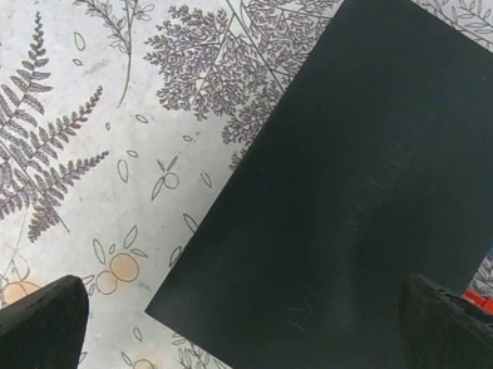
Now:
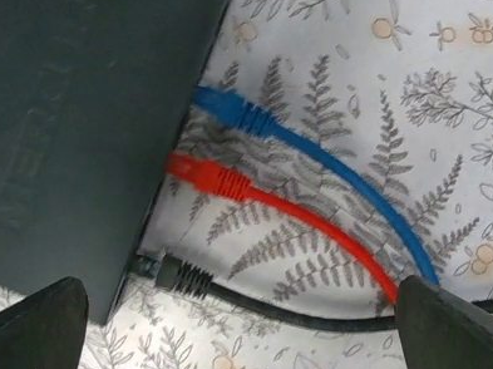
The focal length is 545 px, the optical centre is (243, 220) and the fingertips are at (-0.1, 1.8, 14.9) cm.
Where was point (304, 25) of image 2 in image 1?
out of view
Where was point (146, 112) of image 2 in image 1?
[454, 243]
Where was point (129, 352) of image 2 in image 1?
out of view
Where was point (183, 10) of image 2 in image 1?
out of view
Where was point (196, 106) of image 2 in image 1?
[492, 245]
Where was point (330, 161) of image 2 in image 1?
out of view
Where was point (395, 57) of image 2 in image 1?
out of view
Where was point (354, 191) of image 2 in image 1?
out of view
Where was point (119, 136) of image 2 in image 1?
[423, 261]
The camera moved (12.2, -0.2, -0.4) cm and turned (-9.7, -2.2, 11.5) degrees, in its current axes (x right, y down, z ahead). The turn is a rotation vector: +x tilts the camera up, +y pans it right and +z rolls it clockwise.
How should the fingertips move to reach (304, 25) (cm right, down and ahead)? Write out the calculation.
Match in image 1: out of view, so can't triangulate
Estimated depth ~ 22.6 cm
Right of the camera = (x - centre x) * depth / focal length = (304 - 243) * 22.6 / 545 = 2.5 cm
Down from the camera = (y - centre y) * depth / focal length = (25 - 220) * 22.6 / 545 = -8.1 cm
Offset = (right, down, depth) - fingertips = (2.5, -8.1, 22.6) - (-0.1, 1.8, 14.9) = (2.6, -9.9, 7.7) cm
Is that point where the fingertips would close? no
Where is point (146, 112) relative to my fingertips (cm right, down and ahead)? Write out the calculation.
Match in image 1: (454, 243)
Lens distortion: small
With the camera's turn undone = (454, 243) rotated by (9.7, 2.2, -11.5) degrees = (472, 104)
Parallax in x = 472 - 146 = 326 px
Pixels from centre = 472 - 243 = 229 px
Depth = (focal length * move right - pixels from centre * move ahead) / parallax = (545 * 12.2 - 229 * (-0.4)) / 326 = (6649 - (-91.6)) / 326 = 6740.6 / 326 = 20.7 cm
Right of the camera = (x - centre x) * depth / focal length = (146 - 243) * 20.7 / 545 = -3.7 cm
Down from the camera = (y - centre y) * depth / focal length = (112 - 220) * 20.7 / 545 = -4.1 cm
Offset = (right, down, depth) - fingertips = (-3.7, -4.1, 20.7) - (-0.1, 1.8, 14.9) = (-3.6, -5.9, 5.8) cm
Is that point where the fingertips would close? no
